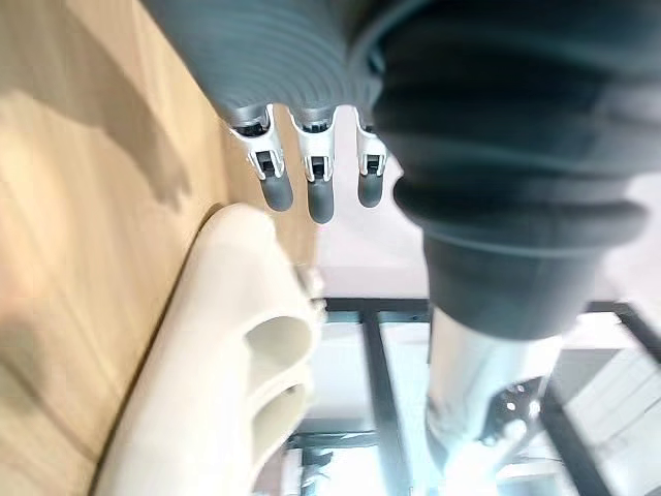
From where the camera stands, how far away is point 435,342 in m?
0.07

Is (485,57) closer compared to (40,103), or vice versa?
(485,57)

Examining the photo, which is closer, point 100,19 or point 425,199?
point 425,199

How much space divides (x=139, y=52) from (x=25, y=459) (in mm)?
115

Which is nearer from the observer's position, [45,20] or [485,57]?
[485,57]

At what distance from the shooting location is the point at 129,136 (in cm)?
9.9

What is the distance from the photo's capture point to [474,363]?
6.3 cm

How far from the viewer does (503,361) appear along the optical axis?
6.0 cm

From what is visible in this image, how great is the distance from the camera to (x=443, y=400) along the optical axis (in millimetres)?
70

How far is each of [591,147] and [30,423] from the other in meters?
0.12

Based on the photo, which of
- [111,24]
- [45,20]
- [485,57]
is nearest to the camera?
[485,57]

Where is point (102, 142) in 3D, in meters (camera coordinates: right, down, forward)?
(-0.064, -0.031, 0.085)

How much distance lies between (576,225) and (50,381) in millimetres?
113

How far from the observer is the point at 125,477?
0.306 feet

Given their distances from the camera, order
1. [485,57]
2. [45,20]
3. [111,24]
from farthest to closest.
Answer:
1. [111,24]
2. [45,20]
3. [485,57]

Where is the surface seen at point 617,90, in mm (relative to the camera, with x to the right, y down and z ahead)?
(35, -20, 38)

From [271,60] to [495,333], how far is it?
2.62 inches

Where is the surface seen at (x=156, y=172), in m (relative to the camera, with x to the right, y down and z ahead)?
(-0.071, -0.033, 0.121)

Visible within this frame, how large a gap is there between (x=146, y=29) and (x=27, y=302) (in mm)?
91

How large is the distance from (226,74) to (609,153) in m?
0.07

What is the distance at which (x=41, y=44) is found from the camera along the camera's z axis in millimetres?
60

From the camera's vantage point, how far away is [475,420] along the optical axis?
6.9cm

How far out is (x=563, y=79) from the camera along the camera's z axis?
0.04 meters
